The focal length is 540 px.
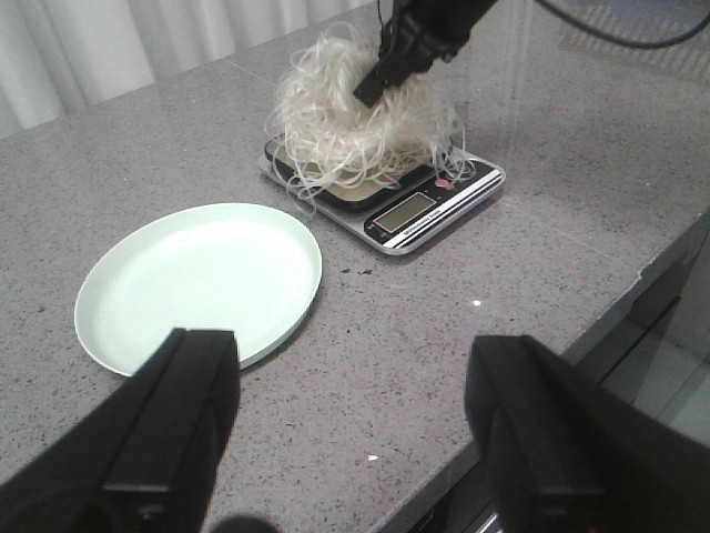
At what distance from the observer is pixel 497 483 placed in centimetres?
9.2

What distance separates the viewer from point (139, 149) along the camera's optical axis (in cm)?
61.9

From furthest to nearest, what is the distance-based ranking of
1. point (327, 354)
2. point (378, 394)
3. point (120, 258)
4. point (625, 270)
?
point (120, 258), point (625, 270), point (327, 354), point (378, 394)

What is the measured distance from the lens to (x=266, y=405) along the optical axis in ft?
1.141

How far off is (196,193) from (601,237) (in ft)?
1.215

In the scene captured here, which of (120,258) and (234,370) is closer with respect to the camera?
(234,370)

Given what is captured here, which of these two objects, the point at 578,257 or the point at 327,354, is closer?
the point at 327,354

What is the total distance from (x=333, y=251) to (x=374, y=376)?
12.9 centimetres

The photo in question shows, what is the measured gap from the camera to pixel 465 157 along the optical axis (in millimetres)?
503

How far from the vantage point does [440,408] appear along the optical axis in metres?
0.335

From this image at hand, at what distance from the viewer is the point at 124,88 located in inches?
29.13

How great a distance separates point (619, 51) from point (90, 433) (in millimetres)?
764

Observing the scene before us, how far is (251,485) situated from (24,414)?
0.168m

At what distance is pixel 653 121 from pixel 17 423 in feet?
2.008

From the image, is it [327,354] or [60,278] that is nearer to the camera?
[327,354]

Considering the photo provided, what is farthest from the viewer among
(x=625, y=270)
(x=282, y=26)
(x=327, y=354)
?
(x=282, y=26)

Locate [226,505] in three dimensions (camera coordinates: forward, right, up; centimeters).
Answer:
(30.2, -7.1, -14.5)

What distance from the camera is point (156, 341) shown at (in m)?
0.392

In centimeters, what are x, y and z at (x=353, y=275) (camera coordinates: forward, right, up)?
(42.7, -0.2, -2.7)

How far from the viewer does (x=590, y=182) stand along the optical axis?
493 mm

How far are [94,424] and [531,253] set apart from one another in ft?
1.286

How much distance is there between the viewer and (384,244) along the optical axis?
0.420 metres

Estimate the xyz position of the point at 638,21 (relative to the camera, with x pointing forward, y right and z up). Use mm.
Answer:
(759, 391, 305)
